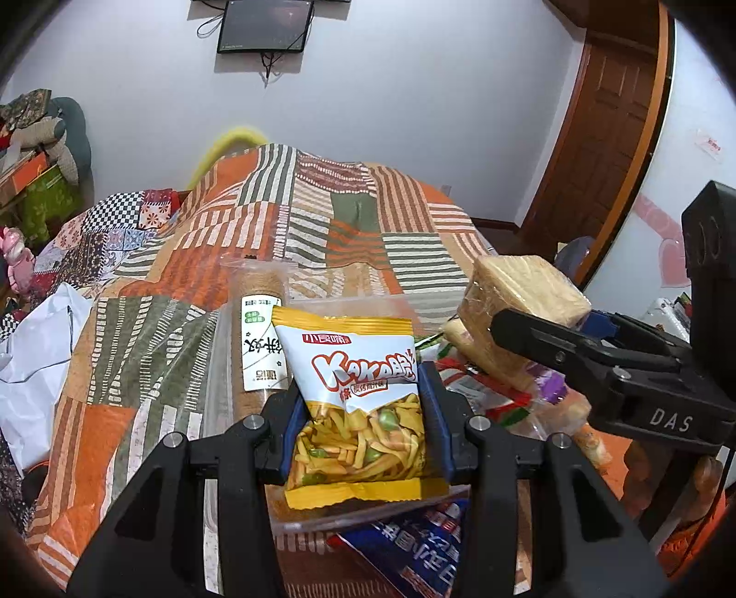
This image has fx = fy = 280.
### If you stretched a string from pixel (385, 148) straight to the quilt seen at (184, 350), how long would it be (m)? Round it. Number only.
1.54

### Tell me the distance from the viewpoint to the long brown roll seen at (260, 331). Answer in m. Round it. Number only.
0.15

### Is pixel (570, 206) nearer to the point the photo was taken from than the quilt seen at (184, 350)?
No

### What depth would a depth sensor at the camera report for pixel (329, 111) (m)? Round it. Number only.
1.19

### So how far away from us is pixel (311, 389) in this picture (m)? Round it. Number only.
0.09

